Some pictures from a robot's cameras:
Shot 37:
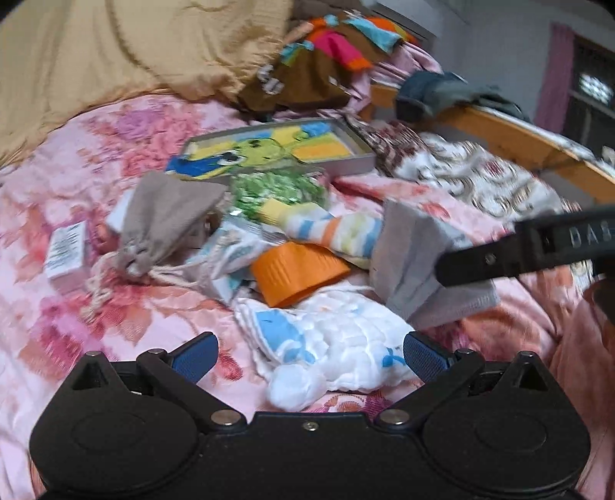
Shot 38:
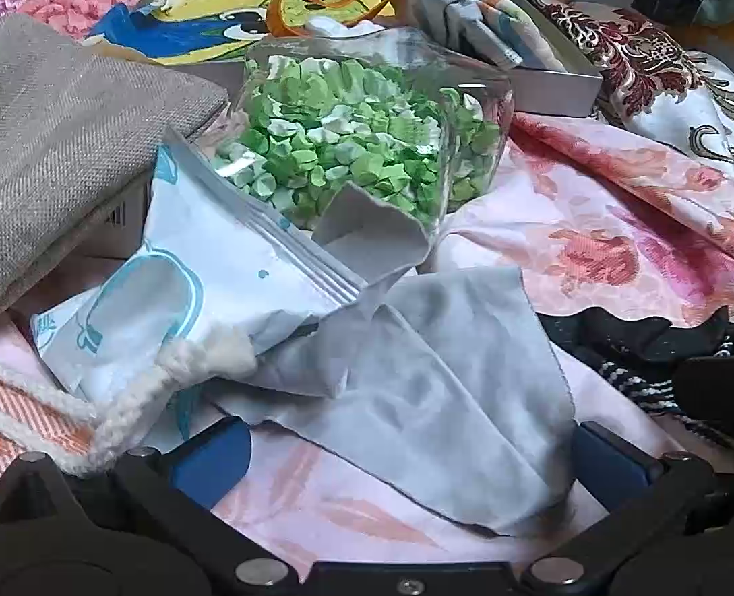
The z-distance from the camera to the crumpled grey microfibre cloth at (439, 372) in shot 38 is sixteen centimetres.
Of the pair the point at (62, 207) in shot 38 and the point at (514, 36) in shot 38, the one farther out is the point at (514, 36) in shot 38.
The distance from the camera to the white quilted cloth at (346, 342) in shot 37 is seventeen centimetres.
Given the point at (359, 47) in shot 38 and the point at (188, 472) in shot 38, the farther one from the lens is the point at (359, 47) in shot 38.
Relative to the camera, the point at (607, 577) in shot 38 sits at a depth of six centimetres.
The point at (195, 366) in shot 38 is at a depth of ten centimetres.
